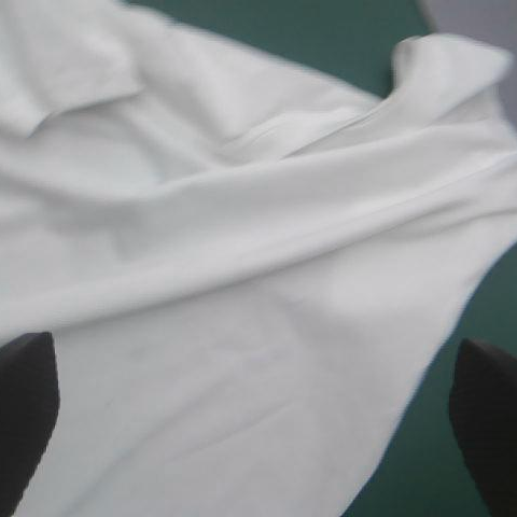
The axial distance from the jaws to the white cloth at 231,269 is 21.6 cm.
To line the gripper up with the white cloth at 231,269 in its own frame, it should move 1.4 cm to the left and 7.3 cm down.
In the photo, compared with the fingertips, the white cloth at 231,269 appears higher.
